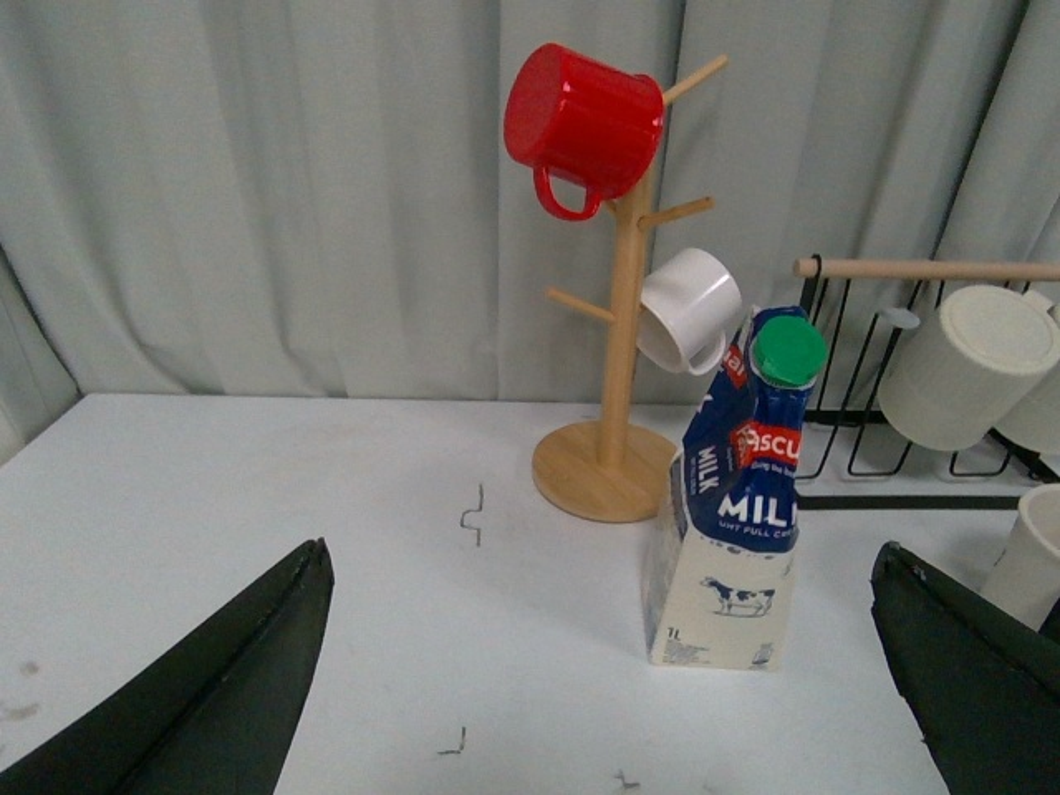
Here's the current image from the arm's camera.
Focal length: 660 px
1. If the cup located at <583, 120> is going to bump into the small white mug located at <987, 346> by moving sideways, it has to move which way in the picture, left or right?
right
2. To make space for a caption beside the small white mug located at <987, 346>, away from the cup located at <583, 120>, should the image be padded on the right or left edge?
right
